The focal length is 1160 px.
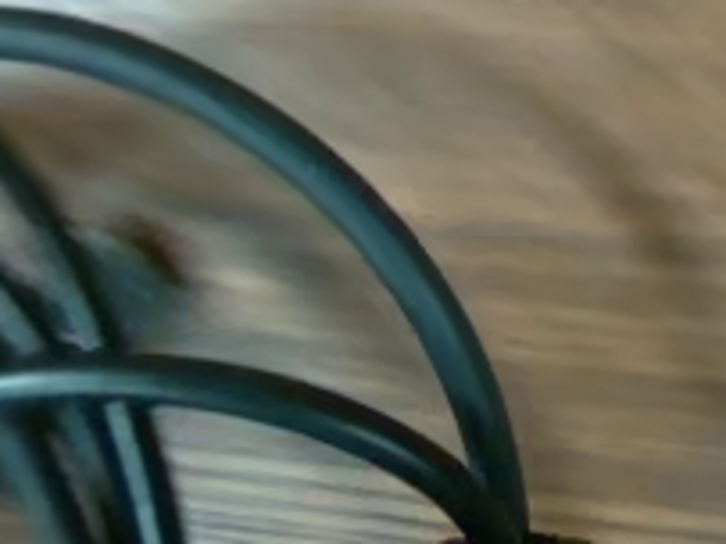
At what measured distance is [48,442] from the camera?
0.128 m

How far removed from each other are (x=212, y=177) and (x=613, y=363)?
45mm

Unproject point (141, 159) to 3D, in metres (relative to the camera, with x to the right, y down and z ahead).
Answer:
(-0.023, -0.012, 0.124)

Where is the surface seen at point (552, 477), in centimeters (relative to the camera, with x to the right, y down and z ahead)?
(2.0, 2.1, 12.0)

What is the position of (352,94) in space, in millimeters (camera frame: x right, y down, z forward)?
(-1, -18, 115)

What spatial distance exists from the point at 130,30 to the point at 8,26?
1.1cm

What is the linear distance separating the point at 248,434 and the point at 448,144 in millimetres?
39

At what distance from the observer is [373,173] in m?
0.116

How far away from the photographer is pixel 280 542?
0.131m

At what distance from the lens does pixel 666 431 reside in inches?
4.53

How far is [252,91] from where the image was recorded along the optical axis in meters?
0.117

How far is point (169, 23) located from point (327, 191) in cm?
2.5

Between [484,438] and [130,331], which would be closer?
[484,438]

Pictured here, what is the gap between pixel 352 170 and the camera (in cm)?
11.2

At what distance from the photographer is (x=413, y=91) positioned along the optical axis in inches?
4.44

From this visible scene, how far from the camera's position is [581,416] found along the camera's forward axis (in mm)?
117

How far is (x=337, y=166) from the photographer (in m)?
0.111

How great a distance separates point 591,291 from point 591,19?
27 mm
